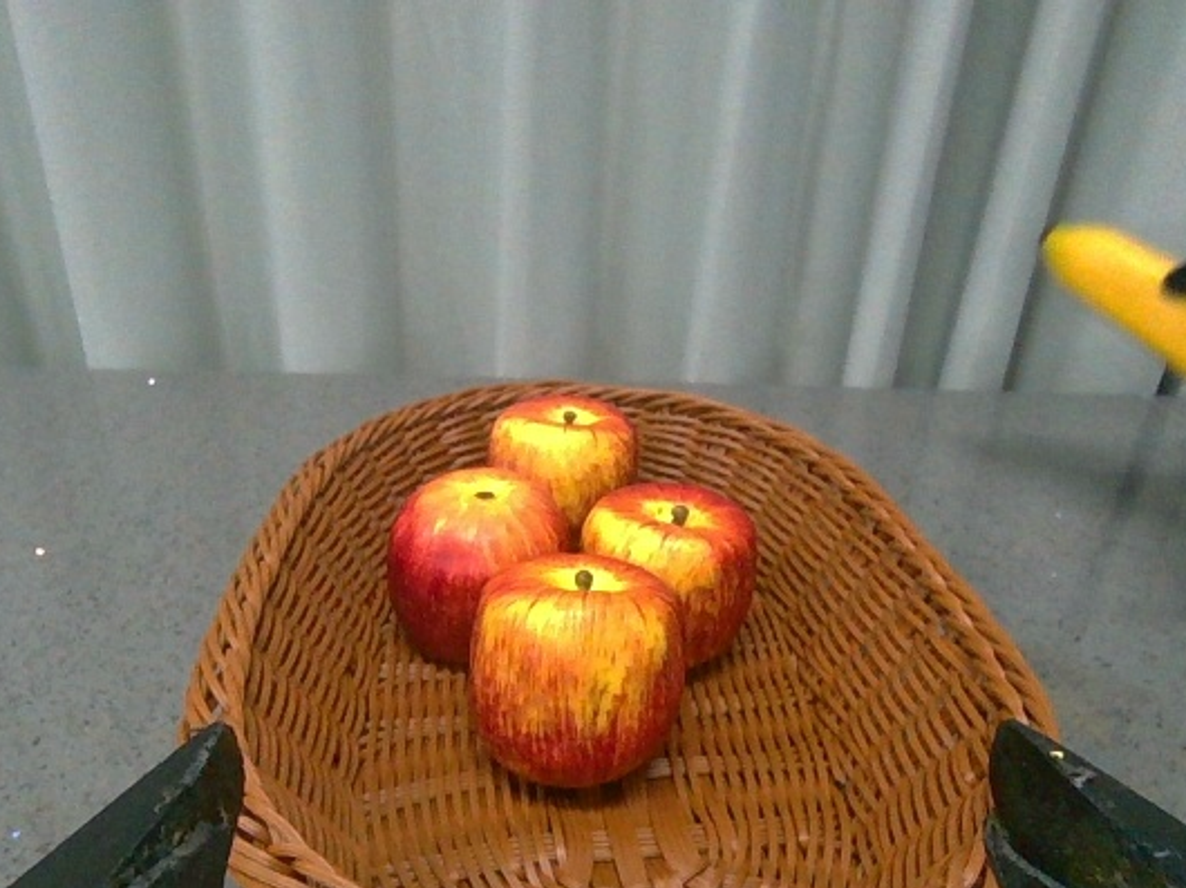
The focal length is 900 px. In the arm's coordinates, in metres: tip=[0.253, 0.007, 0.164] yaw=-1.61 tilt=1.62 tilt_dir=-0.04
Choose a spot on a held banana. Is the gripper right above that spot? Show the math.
Held banana: at (1149, 303)
Going straight down, the gripper lands: below the picture
Offset right in the picture ≈ 0.269 m
Offset up in the picture ≈ 0.315 m
Picture right, in the arm's axes = (cos(yaw), sin(yaw)) = (cos(-1.61), sin(-1.61)) = (-0.039, -0.999)
Picture up, in the arm's axes = (-sin(yaw), cos(yaw)) = (0.999, -0.039)
Move = offset right × picture right + offset up × picture up = 0.269 × (-0.039, -0.999) + 0.315 × (0.999, -0.039) = (0.304, -0.281) m
New position = tip + move = (0.253, 0.007) + (0.304, -0.281) = (0.557, -0.274) m
Distance to move = √(0.304² + (-0.281)²) = 0.414 m
Lined up (within 0.02 m)? 0.414 ≥ 0.02, so no
